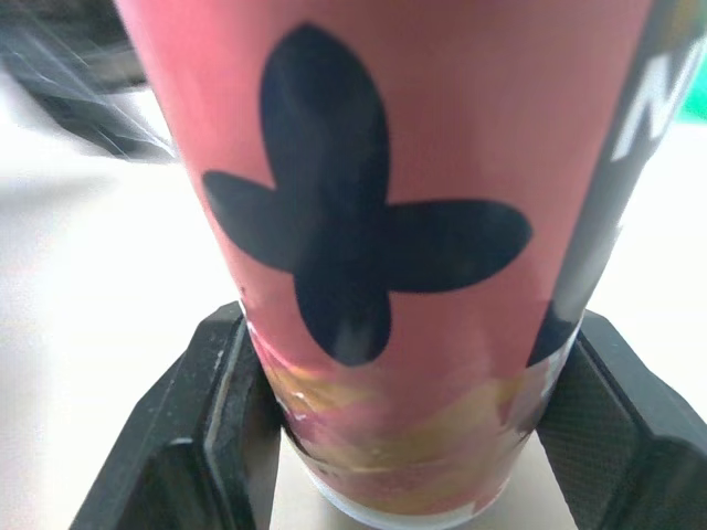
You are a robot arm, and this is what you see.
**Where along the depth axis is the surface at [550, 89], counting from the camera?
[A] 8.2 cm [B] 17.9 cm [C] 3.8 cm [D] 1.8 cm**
[C] 3.8 cm

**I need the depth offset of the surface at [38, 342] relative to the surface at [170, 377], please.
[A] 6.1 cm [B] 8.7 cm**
[A] 6.1 cm

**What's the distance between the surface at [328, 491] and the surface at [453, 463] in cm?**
2.6 cm

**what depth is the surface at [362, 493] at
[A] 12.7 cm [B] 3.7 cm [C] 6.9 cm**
[C] 6.9 cm

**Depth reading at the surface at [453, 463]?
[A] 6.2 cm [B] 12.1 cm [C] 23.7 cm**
[A] 6.2 cm

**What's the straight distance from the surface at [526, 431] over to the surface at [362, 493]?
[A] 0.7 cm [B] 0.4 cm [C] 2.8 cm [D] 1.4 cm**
[C] 2.8 cm

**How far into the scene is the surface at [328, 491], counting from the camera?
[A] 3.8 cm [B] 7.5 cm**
[B] 7.5 cm

